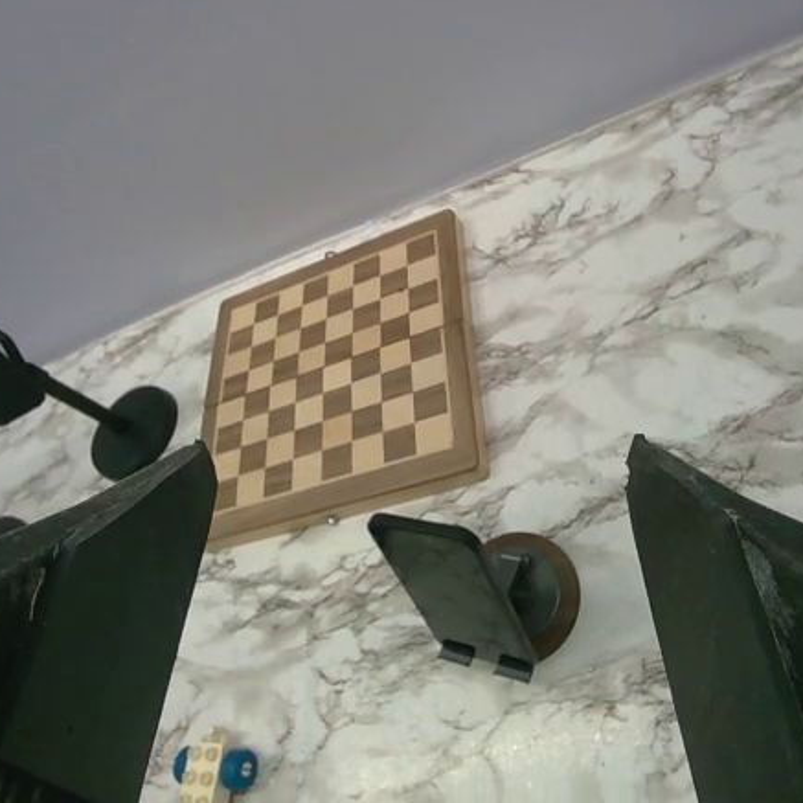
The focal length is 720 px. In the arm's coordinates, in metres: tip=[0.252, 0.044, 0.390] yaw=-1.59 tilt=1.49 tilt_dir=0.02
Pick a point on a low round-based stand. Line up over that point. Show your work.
Low round-based stand: pixel (550, 587)
Going straight down, the gripper lands at: (710, 719)
Gap right in the image ≈ -0.089 m
Gap up in the image ≈ 0.090 m
Image right, in the arm's axes = (cos(yaw), sin(yaw)) = (cos(-1.59), sin(-1.59)) = (-0.019, -1.000)
Image up, in the arm's axes = (-sin(yaw), cos(yaw)) = (1.000, -0.019)
Move = gap right * image right + gap up * image up = -0.089 * (-0.019, -1.000) + 0.090 * (1.000, -0.019) = (0.092, 0.087) m
New position = tip + move = (0.252, 0.044) + (0.092, 0.087) = (0.344, 0.131) m
Distance to move = sqrt(0.092^2 + 0.087^2) = 0.127 m
Lined up to begin with (within 0.02 m)? 0.127 >= 0.02, so no
